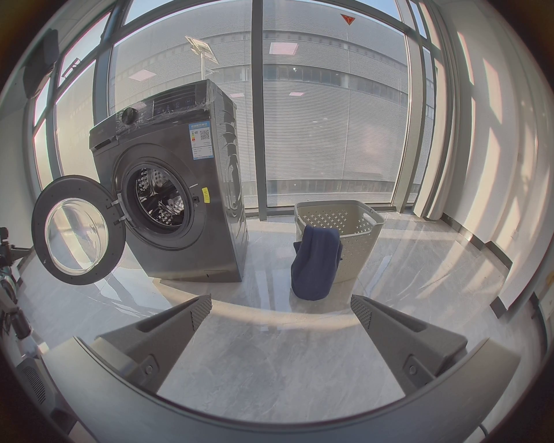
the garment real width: 17 centimetres.
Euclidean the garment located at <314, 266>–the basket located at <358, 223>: 41 centimetres.
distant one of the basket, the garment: The basket.
